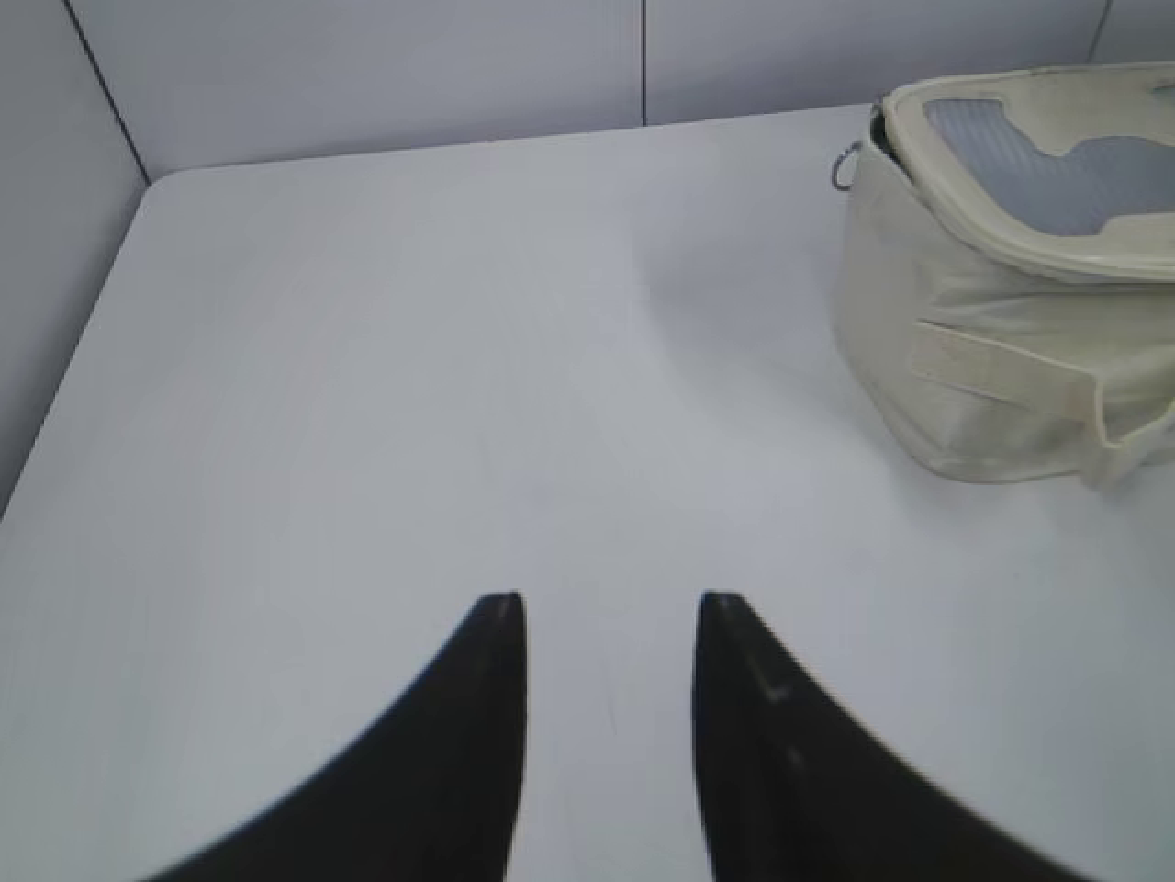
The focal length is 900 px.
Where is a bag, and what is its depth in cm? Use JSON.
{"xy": [994, 350], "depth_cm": 39.4}
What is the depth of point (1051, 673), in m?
0.392
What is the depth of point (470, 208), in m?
0.659
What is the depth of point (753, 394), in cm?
51.6
